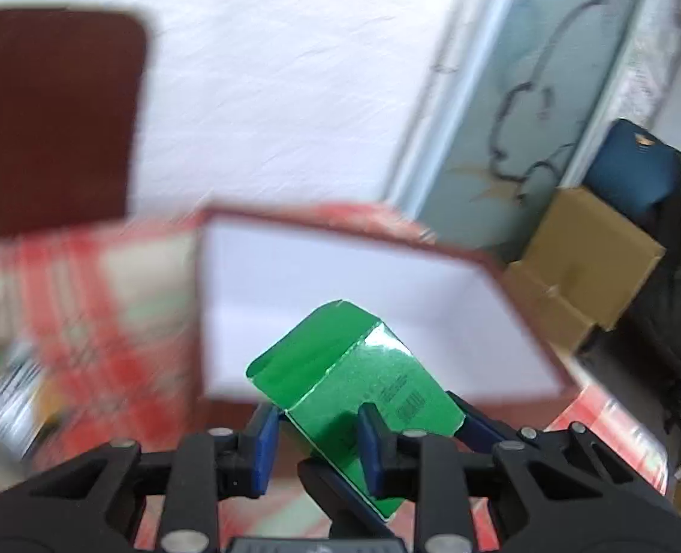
Prompt: Need the closer of the surface at (663, 354) and the surface at (78, 366) to the camera.
A: the surface at (663, 354)
B: the surface at (78, 366)
Response: B

Prompt: How much farther off is the surface at (585, 332) than the surface at (132, 256)?
A: 35.8 cm
B: 75.8 cm
C: 160.5 cm
D: 16.9 cm
Response: B

Prompt: From where this photo was taken, how far away is the surface at (456, 278)?
A: 43.6 cm
B: 155.0 cm
C: 82.2 cm
D: 23.1 cm
Response: A

